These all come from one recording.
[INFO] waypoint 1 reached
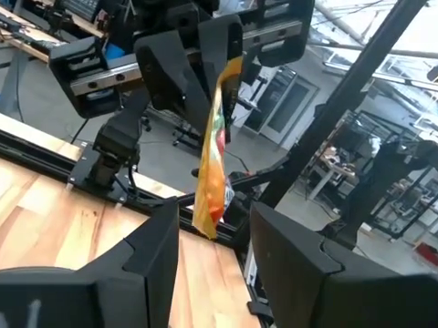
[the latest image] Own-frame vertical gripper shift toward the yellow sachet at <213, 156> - up
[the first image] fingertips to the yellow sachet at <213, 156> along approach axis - 0.009 m
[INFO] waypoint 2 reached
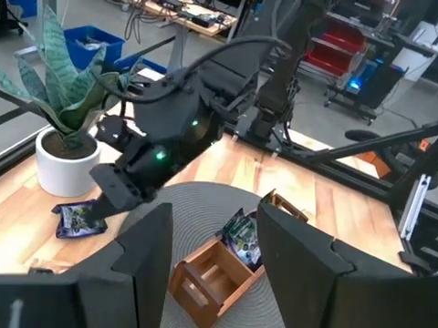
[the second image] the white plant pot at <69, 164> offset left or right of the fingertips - left by 0.185 m
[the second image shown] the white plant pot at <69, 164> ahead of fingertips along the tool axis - 0.302 m
